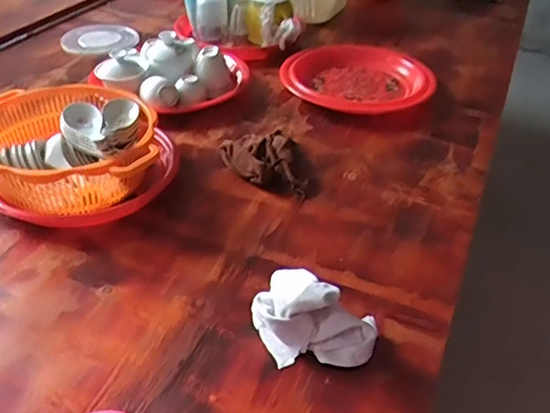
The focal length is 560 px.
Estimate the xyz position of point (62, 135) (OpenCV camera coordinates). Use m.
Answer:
(-0.267, -0.089, 0.708)

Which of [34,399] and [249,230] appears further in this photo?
[249,230]

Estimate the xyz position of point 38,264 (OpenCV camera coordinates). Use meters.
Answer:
(-0.255, 0.063, 0.608)

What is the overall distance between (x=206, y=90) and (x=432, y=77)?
1.206 feet

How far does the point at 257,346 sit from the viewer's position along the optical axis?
0.53 meters

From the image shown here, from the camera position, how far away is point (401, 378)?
1.679ft

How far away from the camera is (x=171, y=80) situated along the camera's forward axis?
893 mm

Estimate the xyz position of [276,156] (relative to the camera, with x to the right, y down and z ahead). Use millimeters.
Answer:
(2, -65, 736)

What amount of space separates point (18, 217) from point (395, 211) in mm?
449

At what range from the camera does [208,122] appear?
930mm

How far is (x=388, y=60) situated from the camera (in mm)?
990

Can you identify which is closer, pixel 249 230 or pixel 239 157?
pixel 249 230

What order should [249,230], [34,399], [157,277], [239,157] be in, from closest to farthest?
[34,399] < [157,277] < [249,230] < [239,157]

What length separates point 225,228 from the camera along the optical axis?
66.5cm

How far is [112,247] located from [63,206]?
0.08 metres

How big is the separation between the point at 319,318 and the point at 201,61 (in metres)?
0.52

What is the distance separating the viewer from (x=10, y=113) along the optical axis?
0.73m

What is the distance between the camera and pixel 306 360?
1.708ft

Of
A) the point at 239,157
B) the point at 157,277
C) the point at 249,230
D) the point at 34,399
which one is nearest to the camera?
the point at 34,399

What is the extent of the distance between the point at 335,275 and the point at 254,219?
132mm

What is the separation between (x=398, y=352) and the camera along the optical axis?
0.54 metres

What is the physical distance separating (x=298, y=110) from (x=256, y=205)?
24.3 cm
